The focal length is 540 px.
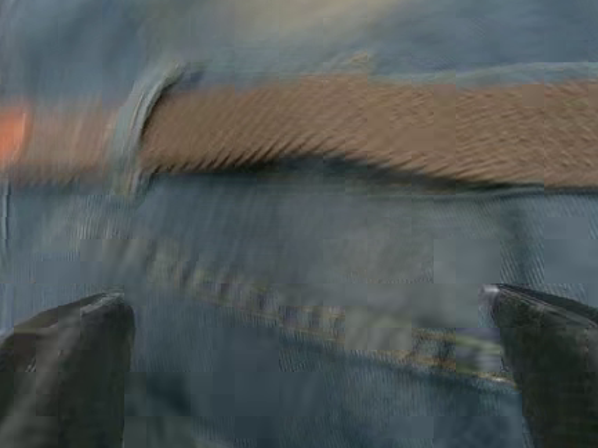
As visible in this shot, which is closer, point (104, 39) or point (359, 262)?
point (359, 262)

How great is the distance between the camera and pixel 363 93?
0.535ft

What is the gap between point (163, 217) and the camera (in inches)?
6.97

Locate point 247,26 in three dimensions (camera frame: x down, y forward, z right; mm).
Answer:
(-72, 202, -19)

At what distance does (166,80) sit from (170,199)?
4.5cm

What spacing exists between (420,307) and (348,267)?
0.023 m

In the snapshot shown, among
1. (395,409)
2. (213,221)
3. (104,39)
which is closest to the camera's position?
(395,409)

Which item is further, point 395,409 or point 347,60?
point 347,60

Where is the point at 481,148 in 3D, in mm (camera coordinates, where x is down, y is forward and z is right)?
(-19, 144, 47)

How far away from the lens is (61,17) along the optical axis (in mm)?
236

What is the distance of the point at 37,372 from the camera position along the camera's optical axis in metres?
0.064

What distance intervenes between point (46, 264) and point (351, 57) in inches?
5.04

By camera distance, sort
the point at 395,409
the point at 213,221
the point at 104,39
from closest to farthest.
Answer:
the point at 395,409 < the point at 213,221 < the point at 104,39

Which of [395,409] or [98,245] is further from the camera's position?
[98,245]

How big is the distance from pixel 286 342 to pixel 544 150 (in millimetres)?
83

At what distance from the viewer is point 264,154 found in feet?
0.545

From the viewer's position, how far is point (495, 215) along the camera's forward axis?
0.139m

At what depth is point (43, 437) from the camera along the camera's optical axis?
0.060m

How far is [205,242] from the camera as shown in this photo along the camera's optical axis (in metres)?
0.168

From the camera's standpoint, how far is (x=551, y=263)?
129 millimetres

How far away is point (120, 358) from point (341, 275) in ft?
0.232

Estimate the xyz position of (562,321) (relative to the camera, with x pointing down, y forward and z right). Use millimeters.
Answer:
(14, 80, 39)

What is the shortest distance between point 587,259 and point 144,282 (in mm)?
123
